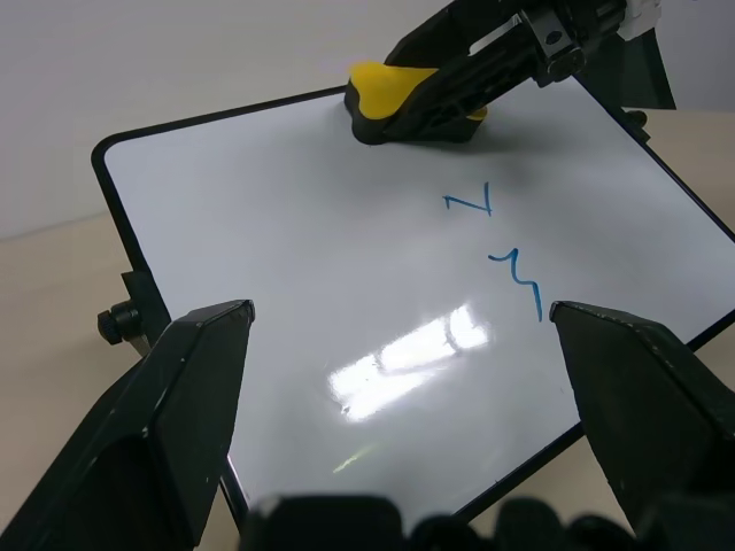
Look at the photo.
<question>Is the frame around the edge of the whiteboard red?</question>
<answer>No, the frame around the edge of the whiteboard is black.</answer>
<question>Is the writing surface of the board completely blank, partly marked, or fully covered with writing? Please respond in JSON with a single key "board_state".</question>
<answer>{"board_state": "partly marked"}</answer>
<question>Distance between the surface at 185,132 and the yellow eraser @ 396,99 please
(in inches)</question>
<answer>3.9in</answer>
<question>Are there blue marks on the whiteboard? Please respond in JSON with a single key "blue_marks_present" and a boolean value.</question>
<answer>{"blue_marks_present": true}</answer>
